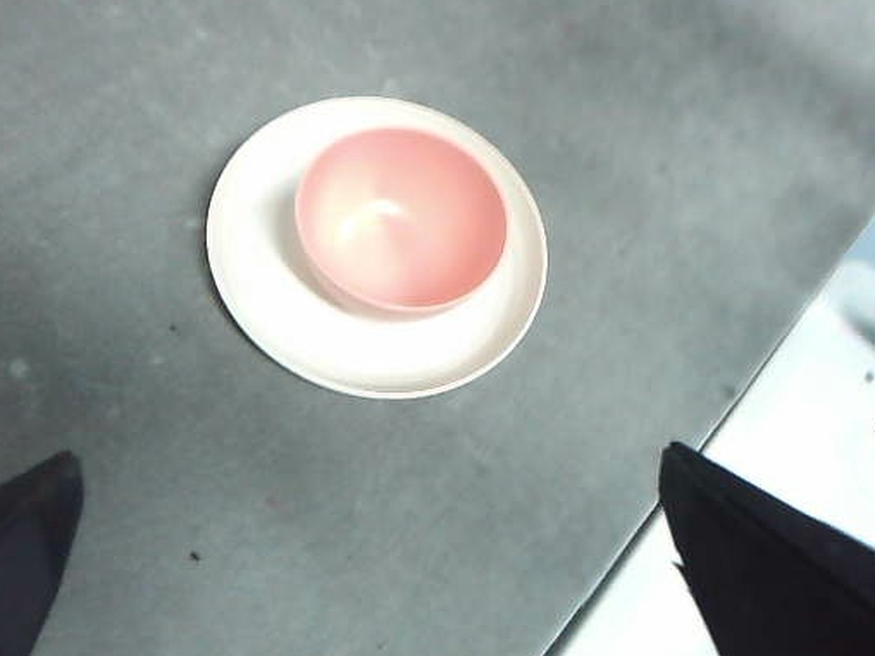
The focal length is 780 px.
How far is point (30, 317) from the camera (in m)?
0.43
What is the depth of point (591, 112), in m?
0.56
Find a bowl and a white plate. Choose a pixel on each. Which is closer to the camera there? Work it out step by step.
Bowl: pixel (402, 216), depth ≈ 49.4 cm
White plate: pixel (355, 353), depth ≈ 43.9 cm
Compare the depths: 43.9 < 49.4
Closer: white plate
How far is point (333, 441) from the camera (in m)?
0.42
